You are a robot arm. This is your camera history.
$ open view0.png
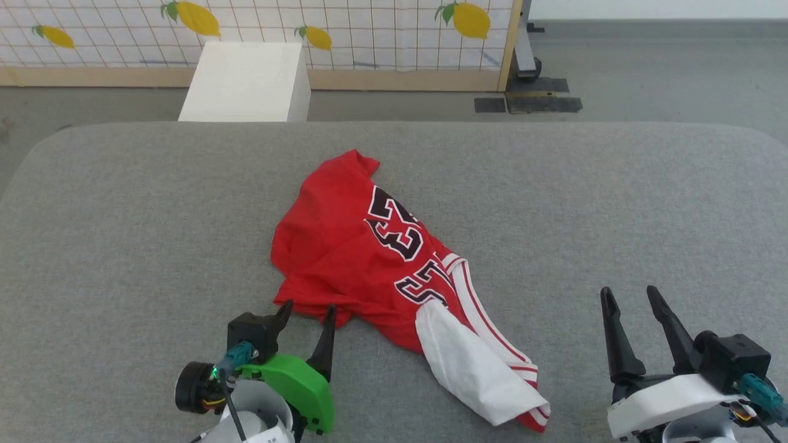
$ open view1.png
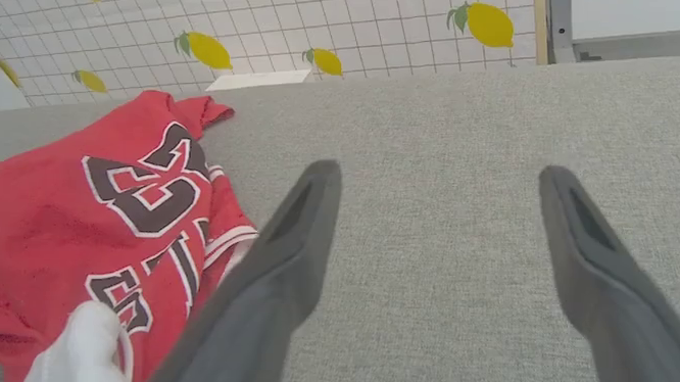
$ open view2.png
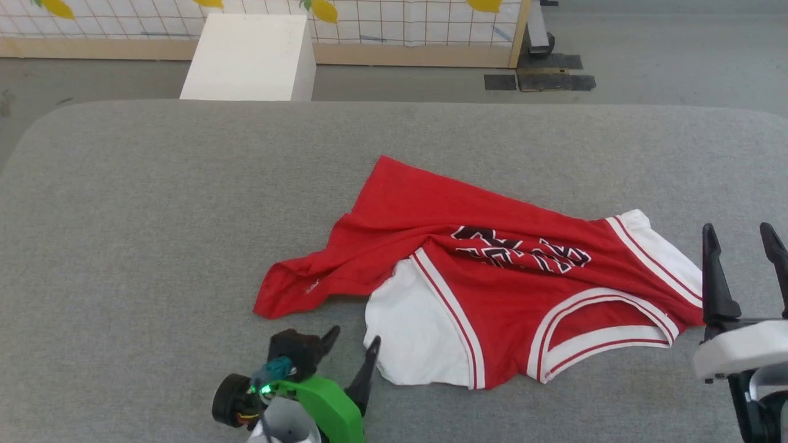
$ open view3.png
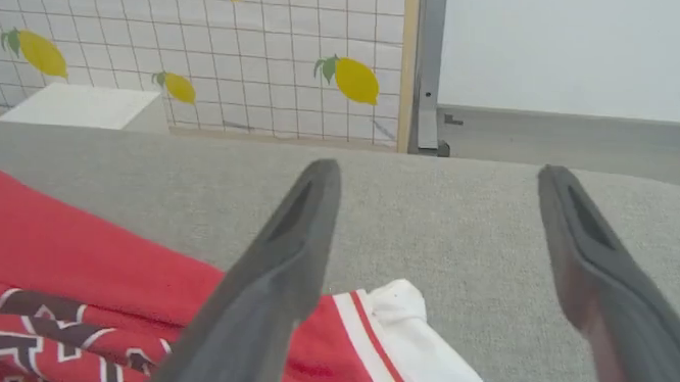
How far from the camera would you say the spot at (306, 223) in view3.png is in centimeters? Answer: I'd estimate 9.3 cm.
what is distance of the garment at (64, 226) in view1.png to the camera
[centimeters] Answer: Roughly 29.4 cm from the viewpoint.
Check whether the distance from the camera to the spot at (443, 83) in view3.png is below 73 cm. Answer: No
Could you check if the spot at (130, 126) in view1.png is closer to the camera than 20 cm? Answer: No
